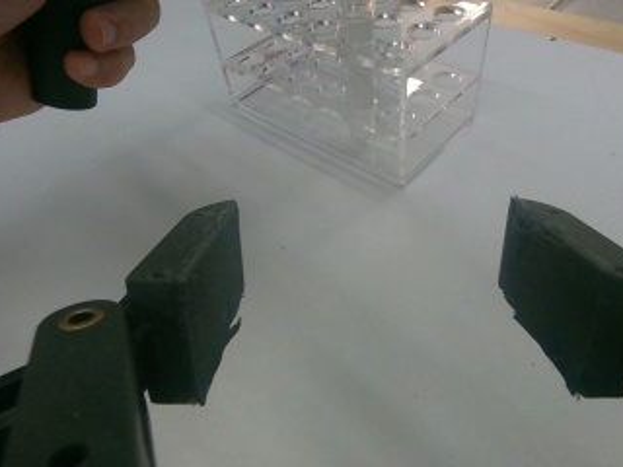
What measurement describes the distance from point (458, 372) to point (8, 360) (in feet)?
0.649

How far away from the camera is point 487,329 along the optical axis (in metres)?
0.176

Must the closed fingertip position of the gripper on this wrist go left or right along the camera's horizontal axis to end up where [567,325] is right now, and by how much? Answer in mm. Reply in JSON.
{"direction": "right", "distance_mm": 32}

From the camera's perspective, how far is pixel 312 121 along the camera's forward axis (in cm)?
28.9

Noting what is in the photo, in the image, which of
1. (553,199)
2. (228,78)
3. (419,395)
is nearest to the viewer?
(419,395)

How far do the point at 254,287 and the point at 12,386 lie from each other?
143mm

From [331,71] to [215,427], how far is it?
0.181 m

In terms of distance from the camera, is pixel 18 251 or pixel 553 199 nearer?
pixel 553 199

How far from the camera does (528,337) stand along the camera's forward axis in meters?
0.171

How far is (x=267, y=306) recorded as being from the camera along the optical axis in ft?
0.652

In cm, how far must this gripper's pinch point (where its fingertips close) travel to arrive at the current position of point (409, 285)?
9.1

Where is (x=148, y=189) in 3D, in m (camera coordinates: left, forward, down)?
(0.098, 0.264, -0.027)

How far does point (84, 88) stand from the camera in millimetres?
193

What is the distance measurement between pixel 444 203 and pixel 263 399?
13.6 cm

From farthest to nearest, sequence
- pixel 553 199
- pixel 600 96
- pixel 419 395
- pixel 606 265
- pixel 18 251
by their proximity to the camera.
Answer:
pixel 600 96 → pixel 18 251 → pixel 553 199 → pixel 419 395 → pixel 606 265

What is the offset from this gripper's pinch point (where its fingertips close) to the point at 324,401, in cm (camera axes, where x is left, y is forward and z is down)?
(1.2, 5.5, 5.8)

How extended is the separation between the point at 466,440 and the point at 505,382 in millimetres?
29

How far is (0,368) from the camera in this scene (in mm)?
196

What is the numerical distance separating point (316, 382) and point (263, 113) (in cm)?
19.9

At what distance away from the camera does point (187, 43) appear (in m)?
0.388

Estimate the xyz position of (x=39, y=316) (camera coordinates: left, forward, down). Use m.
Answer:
(0.131, 0.212, 0.040)

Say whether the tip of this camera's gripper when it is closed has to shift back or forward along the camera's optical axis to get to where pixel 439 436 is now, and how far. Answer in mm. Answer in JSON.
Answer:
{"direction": "forward", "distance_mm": 41}

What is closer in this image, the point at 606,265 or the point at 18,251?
the point at 606,265

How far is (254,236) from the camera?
0.748 feet

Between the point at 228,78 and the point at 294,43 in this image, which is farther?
the point at 228,78

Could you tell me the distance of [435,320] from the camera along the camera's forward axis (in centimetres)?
18.2

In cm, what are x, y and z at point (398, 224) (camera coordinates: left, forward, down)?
(-4.6, 22.0, -0.5)
